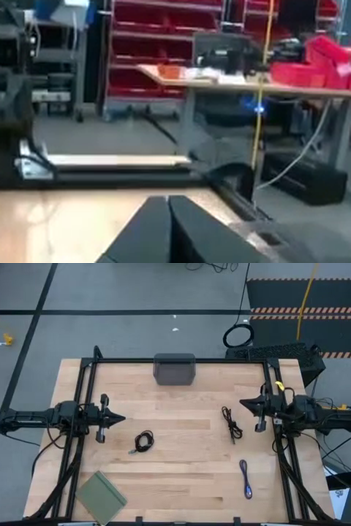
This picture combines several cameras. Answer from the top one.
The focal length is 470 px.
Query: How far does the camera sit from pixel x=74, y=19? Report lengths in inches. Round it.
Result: 164 in
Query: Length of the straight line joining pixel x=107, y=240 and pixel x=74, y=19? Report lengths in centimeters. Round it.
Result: 383 cm
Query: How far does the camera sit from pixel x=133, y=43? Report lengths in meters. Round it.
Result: 4.62 m
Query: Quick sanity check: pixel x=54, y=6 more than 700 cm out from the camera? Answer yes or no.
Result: no
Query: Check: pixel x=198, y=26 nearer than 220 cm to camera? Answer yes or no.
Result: no
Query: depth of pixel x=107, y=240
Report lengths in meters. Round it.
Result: 0.61 m
